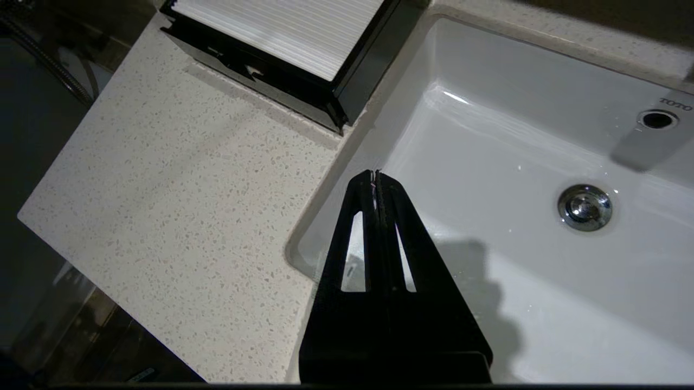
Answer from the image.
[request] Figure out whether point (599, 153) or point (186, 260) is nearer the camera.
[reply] point (186, 260)
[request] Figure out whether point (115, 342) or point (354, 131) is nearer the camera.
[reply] point (354, 131)
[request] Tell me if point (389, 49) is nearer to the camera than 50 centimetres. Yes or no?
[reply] yes
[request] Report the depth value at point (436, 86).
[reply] about 47.6 centimetres
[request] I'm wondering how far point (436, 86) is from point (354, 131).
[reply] about 19.2 centimetres
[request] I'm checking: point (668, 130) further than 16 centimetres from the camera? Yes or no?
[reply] yes
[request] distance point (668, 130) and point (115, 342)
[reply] about 93.8 centimetres
